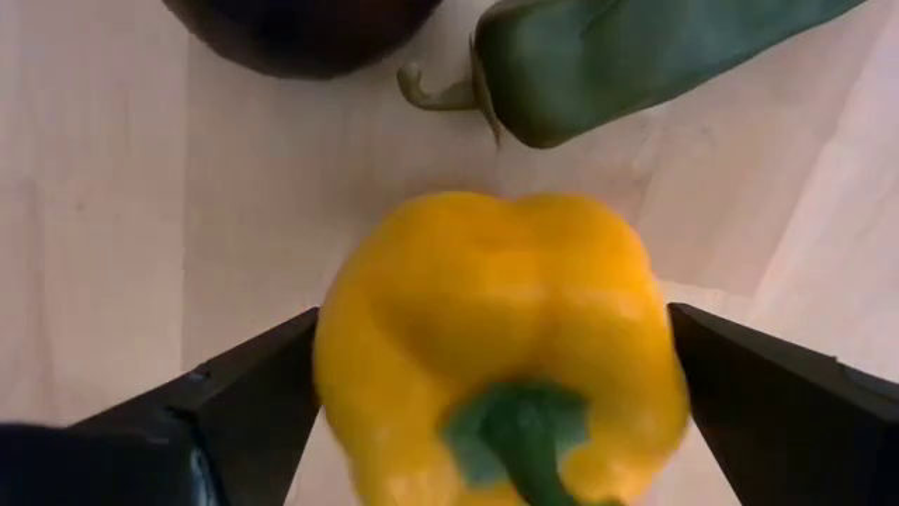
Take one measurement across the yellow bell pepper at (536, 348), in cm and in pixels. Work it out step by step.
Actual size: about 6.6 cm
Edges: (315, 348), (674, 348)
Size in the image = 674 - 315 = 359 px
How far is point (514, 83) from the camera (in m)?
0.102
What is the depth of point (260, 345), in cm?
8.4
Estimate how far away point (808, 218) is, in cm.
14.3
